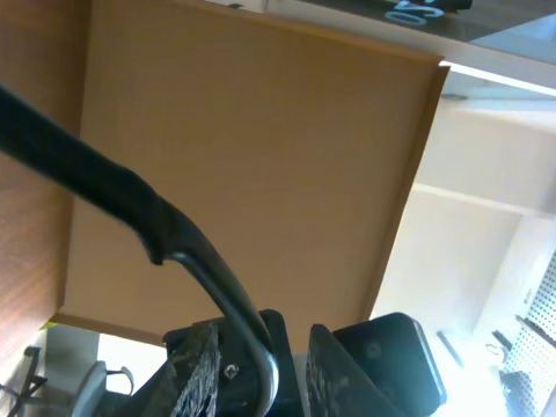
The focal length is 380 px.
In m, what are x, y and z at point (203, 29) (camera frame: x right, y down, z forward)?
(-0.164, -0.393, 0.819)

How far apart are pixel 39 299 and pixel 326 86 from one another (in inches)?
31.66

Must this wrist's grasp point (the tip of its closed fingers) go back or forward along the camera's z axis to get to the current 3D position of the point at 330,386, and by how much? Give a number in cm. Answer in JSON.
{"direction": "back", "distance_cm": 2.7}

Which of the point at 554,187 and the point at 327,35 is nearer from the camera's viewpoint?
the point at 327,35

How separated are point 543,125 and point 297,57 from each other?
143.6 centimetres

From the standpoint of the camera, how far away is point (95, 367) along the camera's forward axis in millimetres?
2400

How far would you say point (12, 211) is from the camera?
2.191 feet

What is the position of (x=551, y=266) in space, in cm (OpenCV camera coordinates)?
(133.4, 28.5, 183.9)

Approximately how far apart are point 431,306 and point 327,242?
1991 millimetres

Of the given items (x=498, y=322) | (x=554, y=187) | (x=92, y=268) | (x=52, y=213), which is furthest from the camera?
(x=498, y=322)

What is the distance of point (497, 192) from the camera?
1958 mm

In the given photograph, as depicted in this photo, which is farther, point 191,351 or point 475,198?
point 475,198

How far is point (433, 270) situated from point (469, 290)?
0.289 metres

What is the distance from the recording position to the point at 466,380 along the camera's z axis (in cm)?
236.9

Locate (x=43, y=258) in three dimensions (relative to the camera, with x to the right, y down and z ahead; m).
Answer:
(-0.518, 0.112, 0.815)

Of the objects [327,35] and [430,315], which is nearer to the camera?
[327,35]

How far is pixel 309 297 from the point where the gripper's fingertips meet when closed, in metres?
0.886

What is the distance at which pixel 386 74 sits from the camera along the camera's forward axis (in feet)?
2.730

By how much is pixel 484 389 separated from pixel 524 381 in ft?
1.134

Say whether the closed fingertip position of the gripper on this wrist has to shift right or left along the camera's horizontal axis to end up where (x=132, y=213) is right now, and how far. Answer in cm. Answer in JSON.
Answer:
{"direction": "left", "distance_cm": 2.3}

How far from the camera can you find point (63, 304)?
3.180 feet

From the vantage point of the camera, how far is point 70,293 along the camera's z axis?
968 millimetres

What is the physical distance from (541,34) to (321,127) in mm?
501

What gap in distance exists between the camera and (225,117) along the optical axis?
859mm

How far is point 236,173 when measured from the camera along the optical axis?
34.96 inches

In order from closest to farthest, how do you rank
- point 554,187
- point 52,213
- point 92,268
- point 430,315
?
1. point 52,213
2. point 92,268
3. point 554,187
4. point 430,315

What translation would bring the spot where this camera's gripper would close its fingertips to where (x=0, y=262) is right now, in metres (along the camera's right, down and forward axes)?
(-0.499, 0.064, 0.569)
